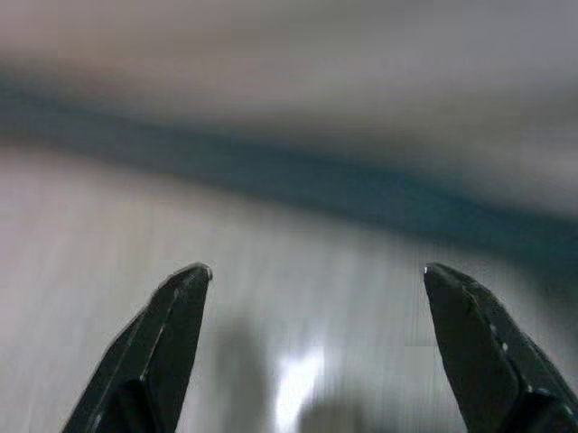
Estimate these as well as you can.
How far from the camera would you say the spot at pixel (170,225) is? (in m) About 0.481 m
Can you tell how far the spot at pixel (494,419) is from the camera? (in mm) About 74 mm
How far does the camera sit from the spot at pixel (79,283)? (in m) About 0.443 m
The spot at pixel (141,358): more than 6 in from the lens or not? No
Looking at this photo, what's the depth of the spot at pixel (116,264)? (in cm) About 45.5 cm
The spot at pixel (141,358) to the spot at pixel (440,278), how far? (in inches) About 3.2 in
